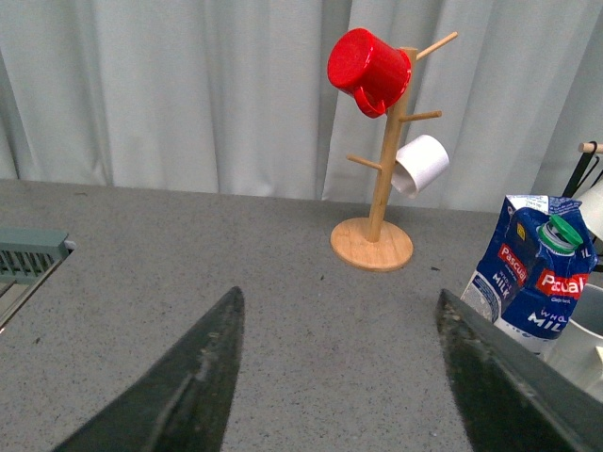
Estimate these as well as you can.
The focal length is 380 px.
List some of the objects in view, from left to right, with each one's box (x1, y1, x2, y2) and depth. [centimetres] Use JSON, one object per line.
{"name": "gray plastic crate", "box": [0, 228, 69, 284], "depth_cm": 55.7}
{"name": "red mug", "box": [327, 28, 411, 118], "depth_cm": 40.2}
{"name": "wooden mug tree", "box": [331, 32, 458, 271], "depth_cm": 59.0}
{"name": "white mug", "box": [391, 135, 449, 198], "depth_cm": 51.6}
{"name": "blue milk carton", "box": [462, 195, 597, 354], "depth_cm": 29.5}
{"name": "white mug", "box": [544, 284, 603, 402], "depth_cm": 36.4}
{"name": "white mug", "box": [578, 180, 603, 239], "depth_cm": 52.2}

